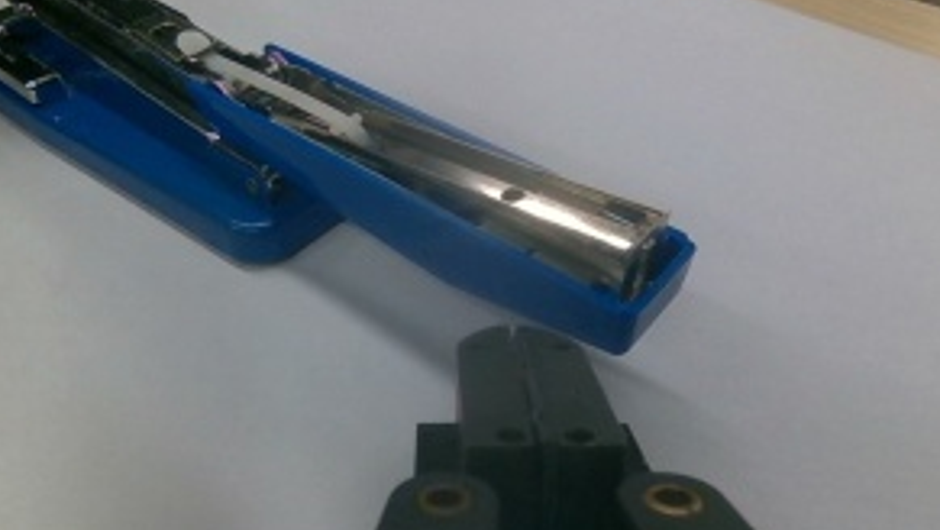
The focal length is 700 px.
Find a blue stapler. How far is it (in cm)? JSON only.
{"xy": [263, 150], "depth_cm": 15.6}
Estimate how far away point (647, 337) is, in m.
0.15
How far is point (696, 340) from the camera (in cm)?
15.4
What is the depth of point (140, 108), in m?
0.18
